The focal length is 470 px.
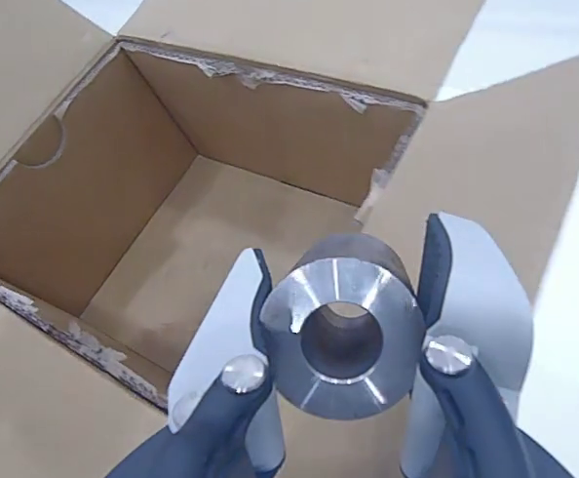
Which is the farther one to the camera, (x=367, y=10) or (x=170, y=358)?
(x=170, y=358)

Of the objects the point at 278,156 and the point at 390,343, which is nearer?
the point at 390,343

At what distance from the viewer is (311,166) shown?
1.425 ft

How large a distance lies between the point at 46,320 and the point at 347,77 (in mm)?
256

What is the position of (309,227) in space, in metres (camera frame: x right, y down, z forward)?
(0.016, -0.004, 0.458)

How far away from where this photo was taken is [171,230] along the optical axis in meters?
0.515

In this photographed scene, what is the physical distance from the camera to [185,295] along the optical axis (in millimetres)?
467

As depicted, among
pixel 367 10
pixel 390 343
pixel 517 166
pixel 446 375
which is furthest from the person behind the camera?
pixel 367 10

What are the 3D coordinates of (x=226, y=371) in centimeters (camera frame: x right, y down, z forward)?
(-1.2, 2.5, 8.9)

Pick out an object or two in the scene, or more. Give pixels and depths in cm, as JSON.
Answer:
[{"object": "box", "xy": [44, 109], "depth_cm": 41.7}, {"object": "metal cylinder", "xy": [339, 338], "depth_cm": 10.4}, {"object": "metal flanged disc", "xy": [298, 316], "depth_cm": 10.0}]

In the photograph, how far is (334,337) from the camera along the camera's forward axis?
4.09 inches

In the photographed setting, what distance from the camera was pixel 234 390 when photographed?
0.280ft

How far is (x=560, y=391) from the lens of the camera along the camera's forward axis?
320 mm

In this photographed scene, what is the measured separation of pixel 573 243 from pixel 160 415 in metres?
0.334

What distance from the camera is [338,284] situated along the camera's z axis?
0.100m

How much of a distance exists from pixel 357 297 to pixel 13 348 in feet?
0.881

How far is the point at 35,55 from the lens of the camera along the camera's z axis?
1.386ft
